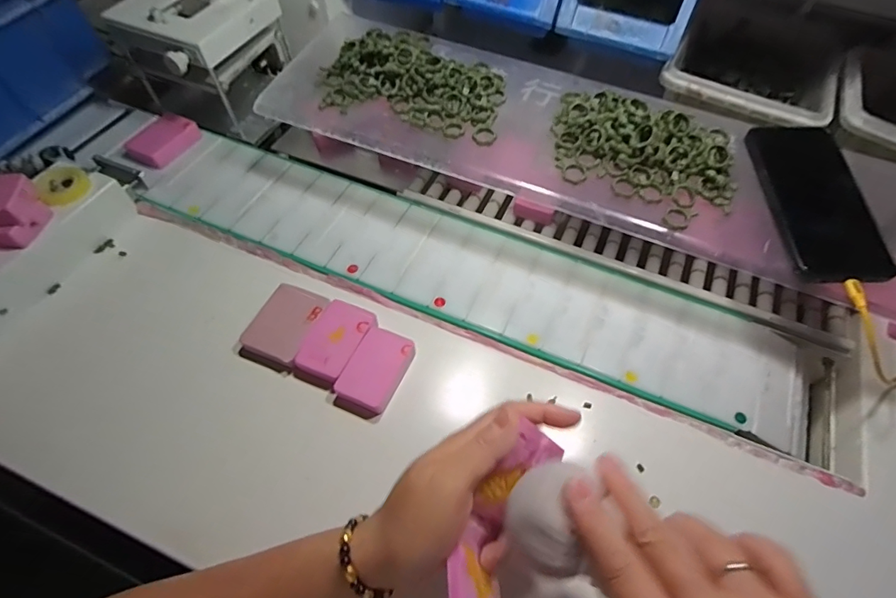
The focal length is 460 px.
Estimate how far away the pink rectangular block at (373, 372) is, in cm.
40.2
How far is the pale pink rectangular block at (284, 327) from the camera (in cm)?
42.1
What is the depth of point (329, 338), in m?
0.41
